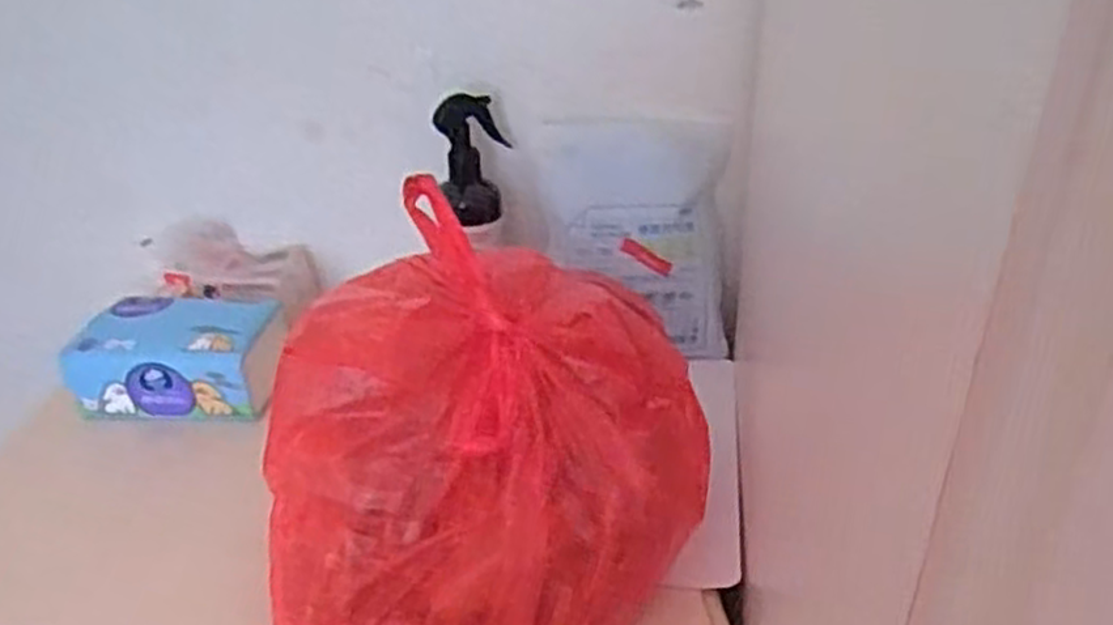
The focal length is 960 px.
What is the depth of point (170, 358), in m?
0.711
